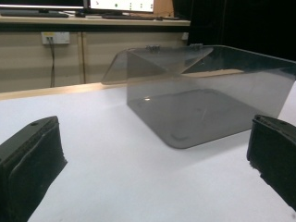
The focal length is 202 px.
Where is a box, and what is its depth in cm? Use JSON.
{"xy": [211, 97], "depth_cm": 23.8}
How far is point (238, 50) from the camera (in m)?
0.391
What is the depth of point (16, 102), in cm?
35.2
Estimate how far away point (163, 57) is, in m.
0.383
